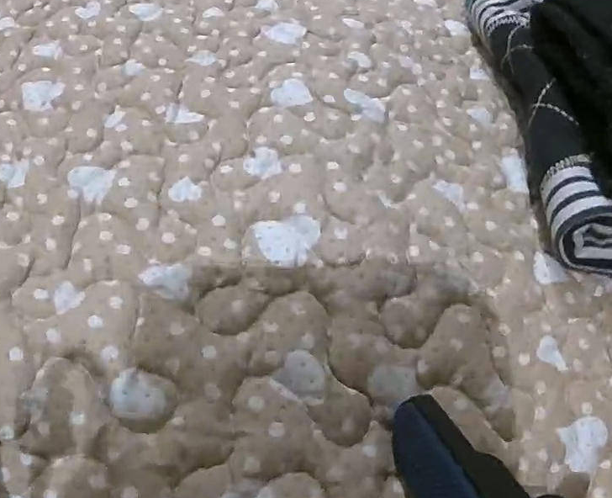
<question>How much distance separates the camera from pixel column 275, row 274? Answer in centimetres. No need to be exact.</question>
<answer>13cm</answer>
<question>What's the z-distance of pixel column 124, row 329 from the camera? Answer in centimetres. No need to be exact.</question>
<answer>11cm</answer>
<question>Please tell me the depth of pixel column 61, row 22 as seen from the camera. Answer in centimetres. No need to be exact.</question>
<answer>18cm</answer>
